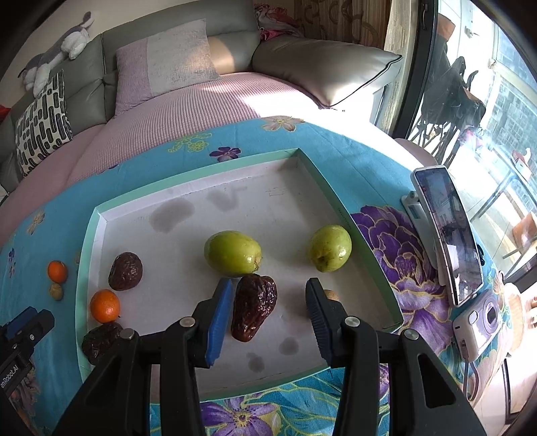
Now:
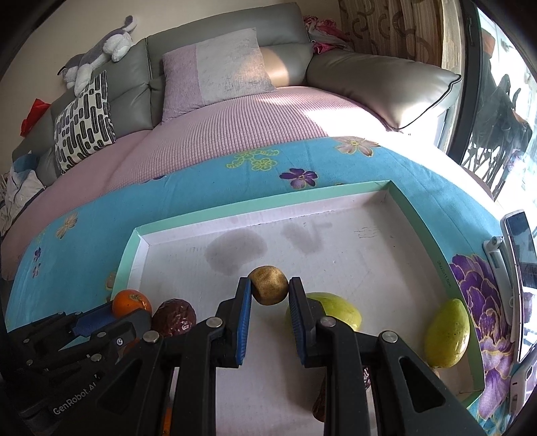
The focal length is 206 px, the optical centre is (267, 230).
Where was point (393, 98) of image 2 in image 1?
[326, 78]
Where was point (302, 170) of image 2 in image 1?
[229, 147]
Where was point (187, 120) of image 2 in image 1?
[137, 113]
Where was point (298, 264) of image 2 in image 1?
[218, 219]
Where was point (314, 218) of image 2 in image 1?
[233, 184]
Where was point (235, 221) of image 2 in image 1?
[171, 192]
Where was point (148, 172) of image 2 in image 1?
[103, 163]
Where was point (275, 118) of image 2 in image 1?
[213, 105]
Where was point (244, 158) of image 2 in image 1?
[183, 142]
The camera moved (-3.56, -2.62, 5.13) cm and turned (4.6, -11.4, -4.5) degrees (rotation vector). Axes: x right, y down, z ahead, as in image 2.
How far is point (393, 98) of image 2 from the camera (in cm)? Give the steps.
Match in image 1: (326, 78)
Lens distortion: too large to triangulate
Depth by eye ≈ 34.1 cm
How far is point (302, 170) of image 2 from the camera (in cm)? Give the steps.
Match in image 1: (229, 147)
Lens distortion: too large to triangulate
Depth by eye ≈ 26.5 cm
